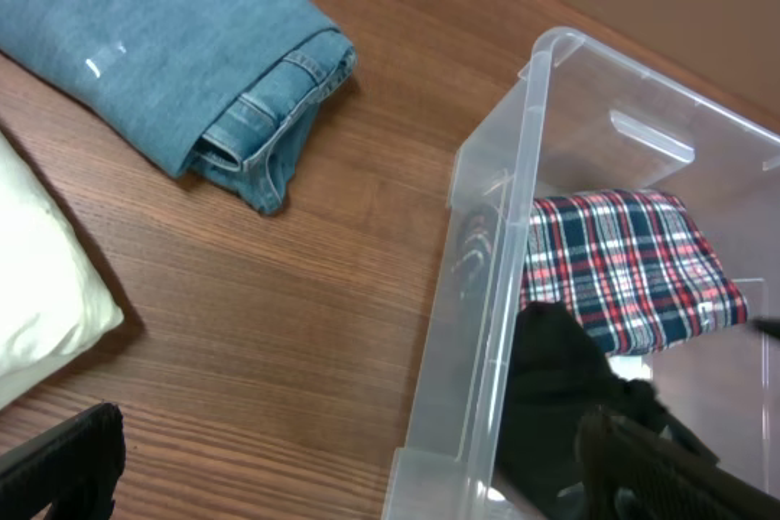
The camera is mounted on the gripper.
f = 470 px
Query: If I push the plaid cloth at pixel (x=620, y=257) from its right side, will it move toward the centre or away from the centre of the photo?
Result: toward the centre
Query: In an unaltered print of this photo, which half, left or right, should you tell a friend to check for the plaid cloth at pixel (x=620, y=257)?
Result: right
